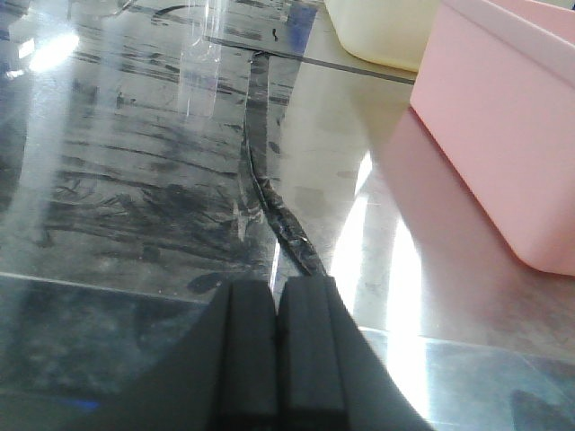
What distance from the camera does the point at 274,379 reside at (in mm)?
76

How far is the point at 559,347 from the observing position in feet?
0.649

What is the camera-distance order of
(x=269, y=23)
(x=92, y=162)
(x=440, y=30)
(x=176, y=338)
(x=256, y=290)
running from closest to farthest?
(x=256, y=290) → (x=176, y=338) → (x=92, y=162) → (x=440, y=30) → (x=269, y=23)

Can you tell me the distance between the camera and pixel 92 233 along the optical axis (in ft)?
0.621

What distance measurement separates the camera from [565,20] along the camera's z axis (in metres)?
0.363

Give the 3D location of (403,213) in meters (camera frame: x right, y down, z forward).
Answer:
(0.073, 0.010, 0.256)

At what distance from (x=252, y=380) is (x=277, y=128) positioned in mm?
248

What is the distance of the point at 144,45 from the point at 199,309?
0.290m

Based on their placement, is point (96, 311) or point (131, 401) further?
point (96, 311)

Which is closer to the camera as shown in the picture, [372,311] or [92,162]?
[372,311]

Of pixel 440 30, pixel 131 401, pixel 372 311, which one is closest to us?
pixel 131 401

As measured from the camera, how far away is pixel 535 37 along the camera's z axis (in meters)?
0.237

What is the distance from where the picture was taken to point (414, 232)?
0.243m

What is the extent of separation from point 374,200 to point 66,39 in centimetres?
27.5

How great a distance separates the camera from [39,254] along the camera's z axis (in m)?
0.174

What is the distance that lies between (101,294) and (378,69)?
0.393 metres

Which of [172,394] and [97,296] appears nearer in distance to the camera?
[172,394]

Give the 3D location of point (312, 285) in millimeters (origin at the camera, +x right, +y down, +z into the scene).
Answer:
(8, 20, 97)

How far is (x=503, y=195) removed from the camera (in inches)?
10.10

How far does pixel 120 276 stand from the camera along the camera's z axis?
175 millimetres

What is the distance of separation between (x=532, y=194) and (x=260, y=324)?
202mm

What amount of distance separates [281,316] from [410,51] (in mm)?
438

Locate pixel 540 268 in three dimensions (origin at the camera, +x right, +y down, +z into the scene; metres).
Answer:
(0.138, 0.038, 0.235)
